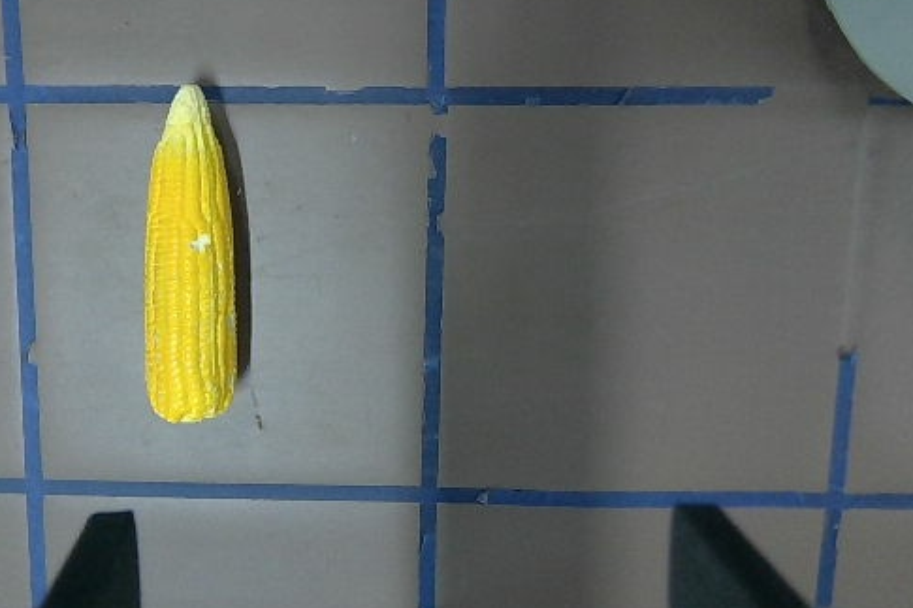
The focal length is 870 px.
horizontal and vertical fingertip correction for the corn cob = 8.9 centimeters left, then 1.0 centimeters up
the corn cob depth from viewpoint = 47.1 centimeters
